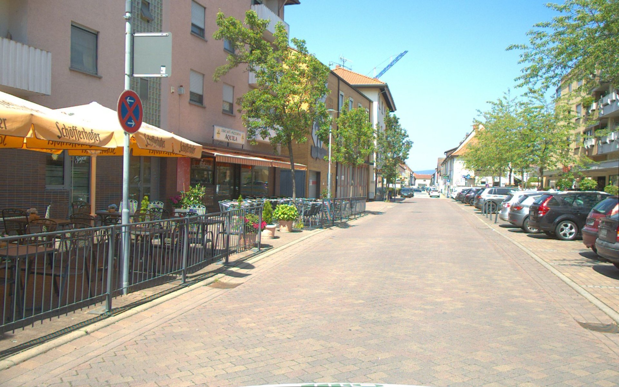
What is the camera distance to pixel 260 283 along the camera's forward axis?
8582 mm

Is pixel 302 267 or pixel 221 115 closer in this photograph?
pixel 302 267

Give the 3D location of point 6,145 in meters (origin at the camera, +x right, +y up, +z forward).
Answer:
(-4.62, 0.65, 7.82)

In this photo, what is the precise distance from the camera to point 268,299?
7471 mm

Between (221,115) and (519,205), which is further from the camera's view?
(221,115)

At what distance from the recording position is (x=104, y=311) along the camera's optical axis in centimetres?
635

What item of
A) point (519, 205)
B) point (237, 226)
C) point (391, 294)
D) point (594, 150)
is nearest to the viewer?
point (391, 294)

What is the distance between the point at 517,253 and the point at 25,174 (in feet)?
43.3

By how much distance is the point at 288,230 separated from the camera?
16511 millimetres

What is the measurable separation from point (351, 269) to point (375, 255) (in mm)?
1875

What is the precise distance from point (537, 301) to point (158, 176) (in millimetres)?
16118

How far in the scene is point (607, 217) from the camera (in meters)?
10.2

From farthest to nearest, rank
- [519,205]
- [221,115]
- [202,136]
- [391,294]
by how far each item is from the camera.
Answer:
[221,115] → [202,136] → [519,205] → [391,294]

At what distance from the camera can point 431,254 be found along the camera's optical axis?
1215 centimetres

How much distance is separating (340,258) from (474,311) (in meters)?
4.73

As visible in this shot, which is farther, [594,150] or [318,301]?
[594,150]

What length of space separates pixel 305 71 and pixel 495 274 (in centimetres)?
1066

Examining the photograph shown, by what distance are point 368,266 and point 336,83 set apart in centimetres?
3369

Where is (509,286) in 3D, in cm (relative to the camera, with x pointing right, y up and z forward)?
(330, -155, 881)

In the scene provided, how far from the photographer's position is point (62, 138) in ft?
20.7

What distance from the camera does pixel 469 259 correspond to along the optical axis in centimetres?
1175

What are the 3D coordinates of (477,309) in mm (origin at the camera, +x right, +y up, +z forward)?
(2186, -1521, 6969)

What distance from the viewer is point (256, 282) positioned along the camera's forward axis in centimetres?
888
